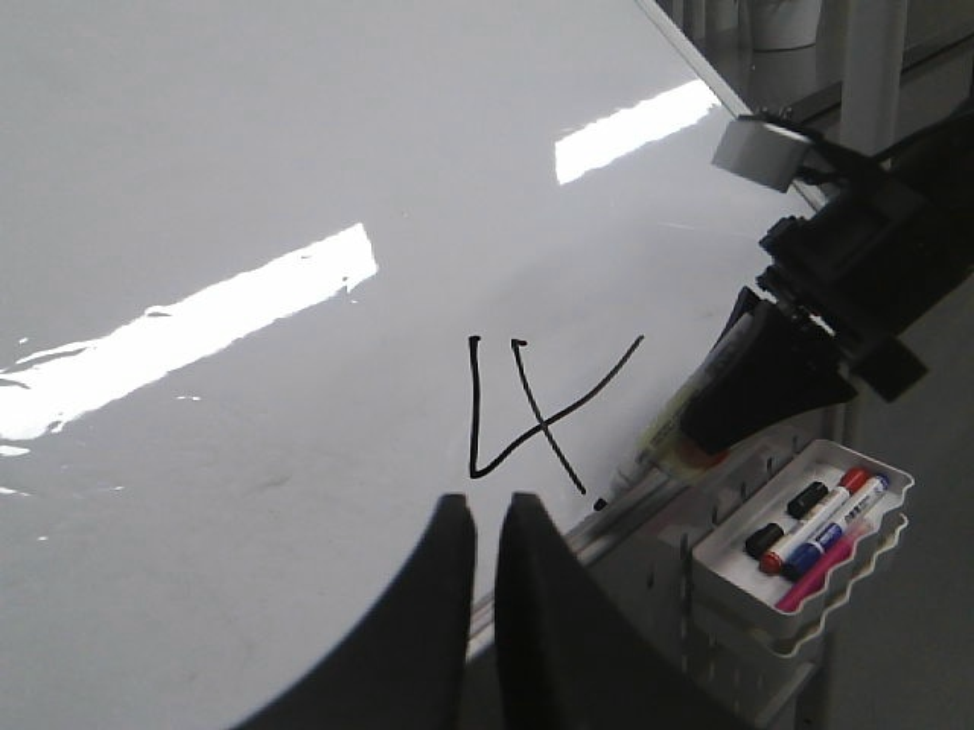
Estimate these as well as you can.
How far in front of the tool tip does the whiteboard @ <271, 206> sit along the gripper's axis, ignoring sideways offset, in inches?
Close to 12.5 in.

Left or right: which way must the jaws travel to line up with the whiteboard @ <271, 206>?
Pretty sure it's left.

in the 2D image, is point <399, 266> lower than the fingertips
No.

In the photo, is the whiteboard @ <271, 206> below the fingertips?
No.

